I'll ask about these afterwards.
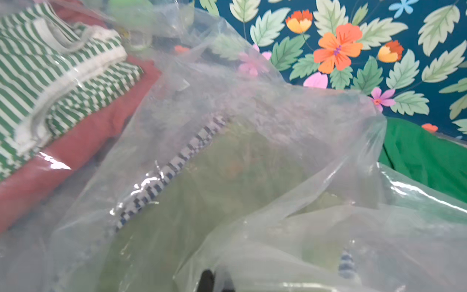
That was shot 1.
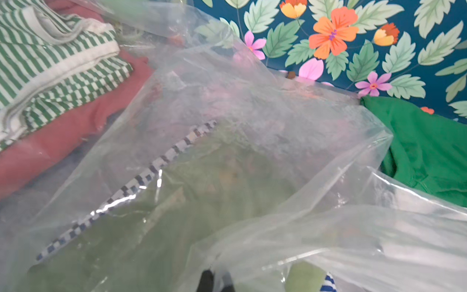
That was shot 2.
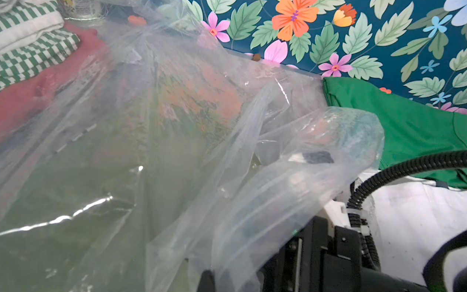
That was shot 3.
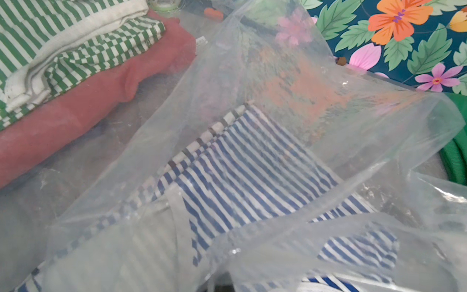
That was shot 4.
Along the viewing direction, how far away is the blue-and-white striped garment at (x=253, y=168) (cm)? 25.2cm.
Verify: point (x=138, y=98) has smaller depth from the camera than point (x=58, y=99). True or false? False.
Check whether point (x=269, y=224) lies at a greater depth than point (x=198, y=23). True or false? False.
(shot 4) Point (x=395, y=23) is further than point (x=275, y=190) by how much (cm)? 11.8cm.
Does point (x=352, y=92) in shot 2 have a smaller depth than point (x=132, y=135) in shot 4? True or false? False.
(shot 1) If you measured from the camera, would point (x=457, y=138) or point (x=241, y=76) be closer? Point (x=241, y=76).
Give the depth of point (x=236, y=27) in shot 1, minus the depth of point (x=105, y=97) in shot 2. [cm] 13.4cm.
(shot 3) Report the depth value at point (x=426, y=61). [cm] 47.3cm.
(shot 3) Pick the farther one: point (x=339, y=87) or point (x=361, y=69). Point (x=361, y=69).
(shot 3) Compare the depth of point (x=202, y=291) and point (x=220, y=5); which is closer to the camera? Point (x=202, y=291).
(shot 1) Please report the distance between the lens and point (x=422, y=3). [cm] 35.2cm.
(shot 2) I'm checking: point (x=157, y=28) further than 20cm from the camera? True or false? True.
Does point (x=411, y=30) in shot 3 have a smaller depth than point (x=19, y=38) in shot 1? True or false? False.
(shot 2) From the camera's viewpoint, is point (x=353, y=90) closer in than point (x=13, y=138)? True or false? False.
